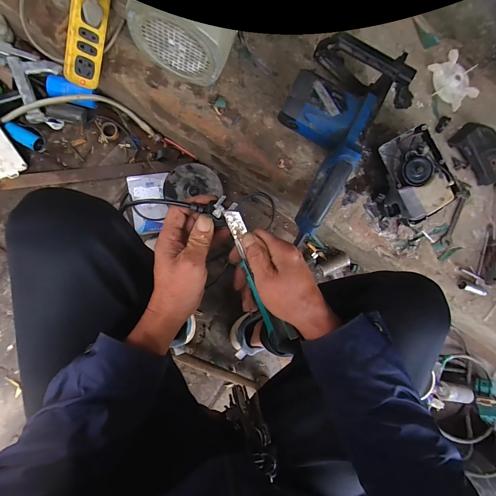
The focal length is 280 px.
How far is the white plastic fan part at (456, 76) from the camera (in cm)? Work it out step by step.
Edge pixels: (428, 65), (458, 109)
Real span ≈ 13.4 cm
Span in pixels = √((458 − 428)² + (109 − 65)²) = 53 px
Distance = focal length × real span / span in pixels = 280 × 13.4 / 53 = 70.8 cm
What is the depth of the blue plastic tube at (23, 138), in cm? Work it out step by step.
Edge pixels: (3, 124), (43, 148)
Real span ≈ 11.2 cm
Span in pixels = √((43 − 3)² + (148 − 124)²) = 47 px
Distance = focal length × real span / span in pixels = 280 × 11.2 / 47 = 66.7 cm
